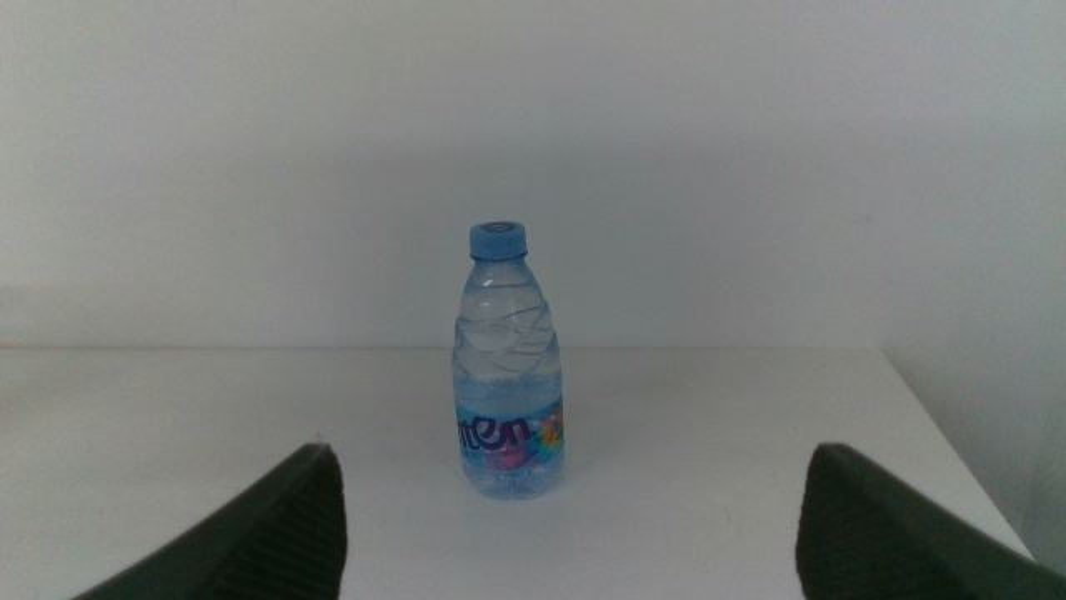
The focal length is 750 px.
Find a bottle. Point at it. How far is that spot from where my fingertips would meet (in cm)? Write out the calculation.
Where the fingertips would meet: pixel (568, 507), depth ≈ 11.9 cm
Bottle: pixel (505, 352), depth ≈ 42.4 cm
Forward = object depth − fingertip depth = 42.4 − 11.9 = 30.5 cm
Right of the fingertips ≈ -1.7 cm
Down from the fingertips ≈ -0.5 cm
Straight-line distance = √(forward² + right² + down²) = √(30.5² + (-1.7)² + (-0.5)²) = 30.6 cm
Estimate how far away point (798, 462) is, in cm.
48.3
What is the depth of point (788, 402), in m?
0.56
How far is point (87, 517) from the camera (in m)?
0.46
